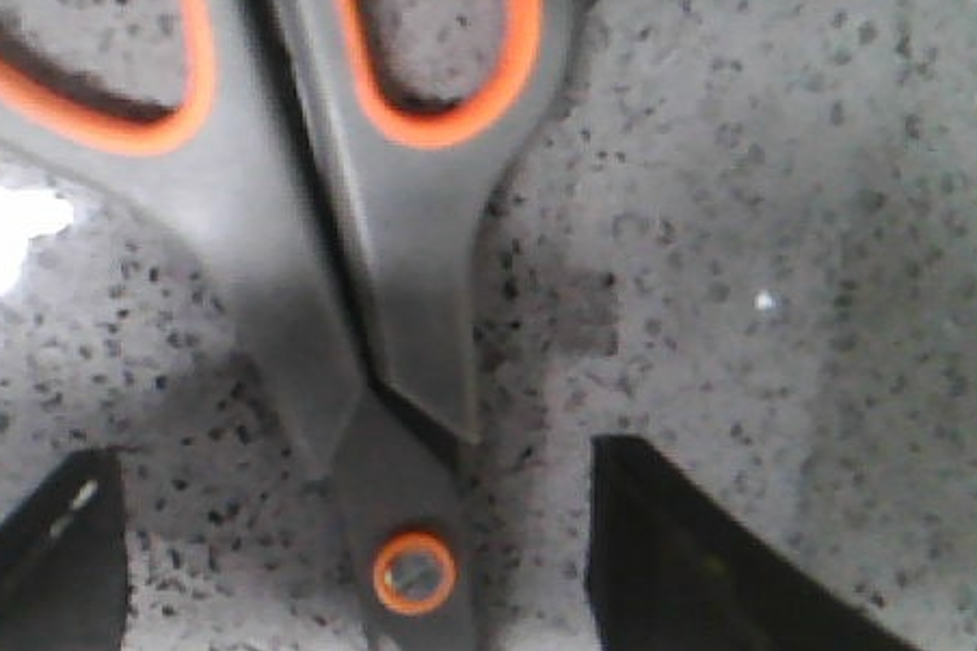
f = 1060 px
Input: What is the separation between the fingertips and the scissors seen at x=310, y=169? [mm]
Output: Approximately 42 mm
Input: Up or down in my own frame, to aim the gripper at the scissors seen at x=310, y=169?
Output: Up
